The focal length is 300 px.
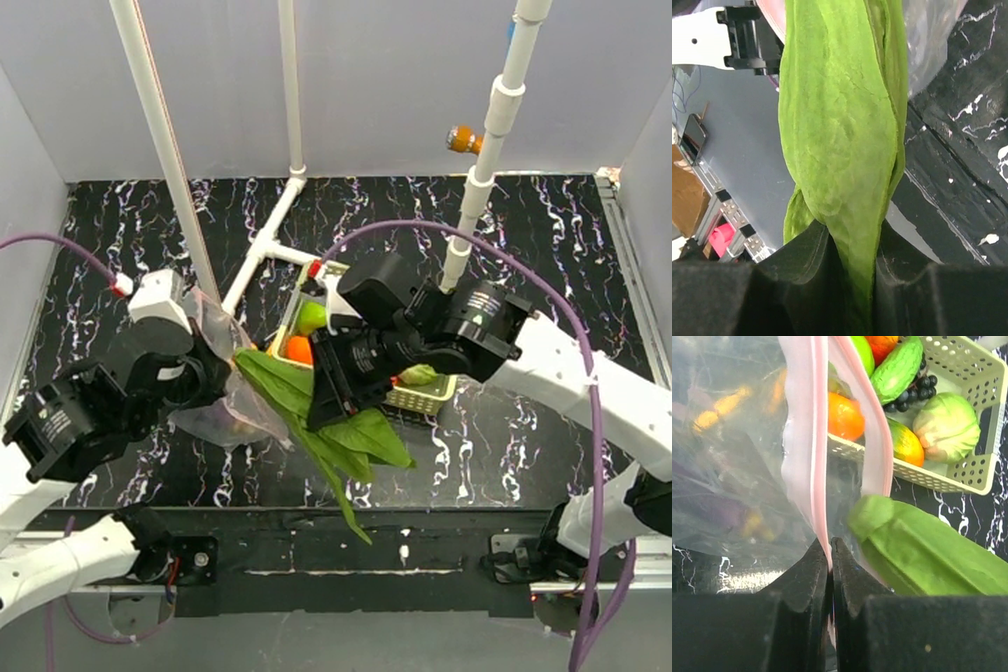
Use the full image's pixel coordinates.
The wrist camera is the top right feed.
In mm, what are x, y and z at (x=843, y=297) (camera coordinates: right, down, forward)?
(1, 43, 99)

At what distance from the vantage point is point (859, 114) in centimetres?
9.5

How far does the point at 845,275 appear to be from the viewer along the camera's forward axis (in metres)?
0.10

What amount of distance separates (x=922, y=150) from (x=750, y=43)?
0.25 m

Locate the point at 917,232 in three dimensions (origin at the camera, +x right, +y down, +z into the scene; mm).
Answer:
(117, 97, 448)

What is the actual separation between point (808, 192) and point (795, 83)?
0.04 m

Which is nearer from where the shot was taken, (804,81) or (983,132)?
(804,81)

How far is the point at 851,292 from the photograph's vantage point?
0.318ft

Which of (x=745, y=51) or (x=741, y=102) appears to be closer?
(x=745, y=51)

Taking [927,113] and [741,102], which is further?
[741,102]

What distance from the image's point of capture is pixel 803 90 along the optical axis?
0.10m

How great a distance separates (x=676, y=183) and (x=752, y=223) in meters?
0.68

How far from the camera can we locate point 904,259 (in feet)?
0.26

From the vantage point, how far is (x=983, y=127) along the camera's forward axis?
0.35 metres

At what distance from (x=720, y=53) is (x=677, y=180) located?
1056mm

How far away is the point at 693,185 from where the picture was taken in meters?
1.26

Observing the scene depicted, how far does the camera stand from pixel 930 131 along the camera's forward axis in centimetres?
39.4
